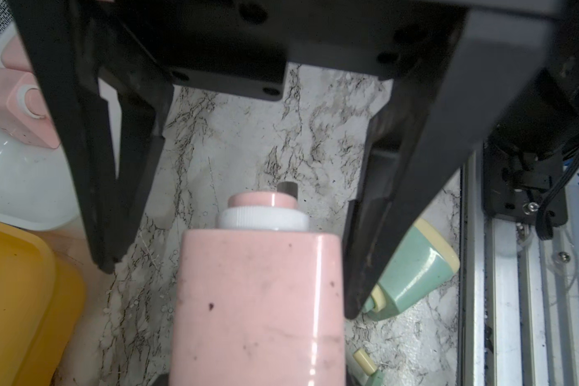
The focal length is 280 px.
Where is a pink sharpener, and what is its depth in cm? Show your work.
Location: (257, 329)
Edges: (173, 331), (344, 331)
Size in the image = 344 − 173 = 171 px
Real size ≈ 5.0 cm
Distance = focal length × real size ÷ size in the image = 280 × 5.0 ÷ 171 = 8.2 cm
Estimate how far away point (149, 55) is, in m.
0.102
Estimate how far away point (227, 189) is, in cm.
32.6
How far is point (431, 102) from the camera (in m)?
0.063
